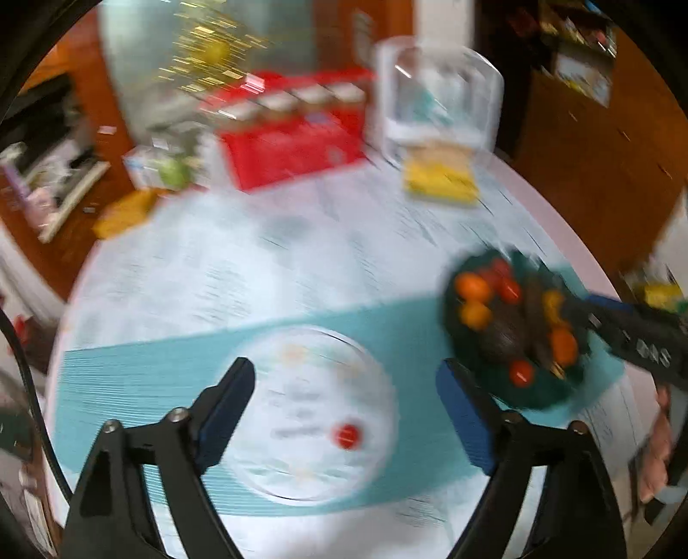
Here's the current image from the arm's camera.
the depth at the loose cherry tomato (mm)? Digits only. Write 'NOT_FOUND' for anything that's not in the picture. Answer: 222
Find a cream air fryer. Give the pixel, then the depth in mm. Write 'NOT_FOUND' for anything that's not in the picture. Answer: NOT_FOUND
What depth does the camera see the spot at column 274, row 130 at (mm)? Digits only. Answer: 407
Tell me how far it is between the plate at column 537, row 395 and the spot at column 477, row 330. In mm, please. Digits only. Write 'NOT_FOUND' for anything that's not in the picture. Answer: 113
